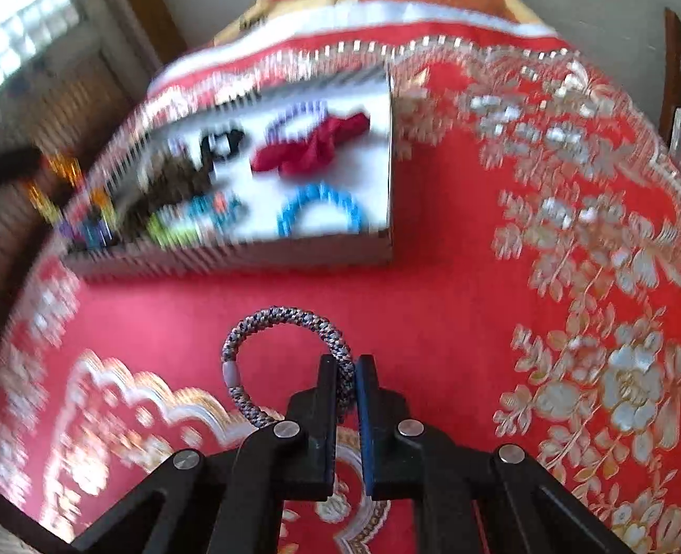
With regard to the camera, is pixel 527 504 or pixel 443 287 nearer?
pixel 527 504

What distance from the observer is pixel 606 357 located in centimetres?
13.0

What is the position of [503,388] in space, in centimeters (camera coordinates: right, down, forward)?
(8.1, 5.5, 14.0)

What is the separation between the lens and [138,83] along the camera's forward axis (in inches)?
23.90

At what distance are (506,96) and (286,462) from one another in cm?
35.8

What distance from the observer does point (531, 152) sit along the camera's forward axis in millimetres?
221

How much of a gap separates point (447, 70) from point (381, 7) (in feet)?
0.496

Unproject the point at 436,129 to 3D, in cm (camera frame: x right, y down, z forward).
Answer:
(8.5, -13.2, 25.9)

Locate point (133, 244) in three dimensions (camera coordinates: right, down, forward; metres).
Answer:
(-0.193, -0.031, 0.258)

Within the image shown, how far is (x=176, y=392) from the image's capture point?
179mm

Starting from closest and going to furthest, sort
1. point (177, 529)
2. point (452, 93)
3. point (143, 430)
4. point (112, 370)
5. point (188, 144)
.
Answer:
point (177, 529) < point (143, 430) < point (112, 370) < point (452, 93) < point (188, 144)

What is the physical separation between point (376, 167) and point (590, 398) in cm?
21.5

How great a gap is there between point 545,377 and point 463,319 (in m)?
0.056

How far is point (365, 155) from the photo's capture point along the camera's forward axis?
0.253m

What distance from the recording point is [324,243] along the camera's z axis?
0.582 feet

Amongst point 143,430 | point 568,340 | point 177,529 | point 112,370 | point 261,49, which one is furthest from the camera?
point 261,49

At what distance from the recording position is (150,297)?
0.749 feet

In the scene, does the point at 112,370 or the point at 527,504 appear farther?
the point at 112,370

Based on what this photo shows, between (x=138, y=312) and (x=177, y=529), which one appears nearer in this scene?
(x=177, y=529)

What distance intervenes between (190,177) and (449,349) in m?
0.259

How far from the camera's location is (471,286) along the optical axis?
174 mm

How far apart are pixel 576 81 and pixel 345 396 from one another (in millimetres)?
403

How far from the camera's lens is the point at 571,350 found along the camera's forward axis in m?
0.139
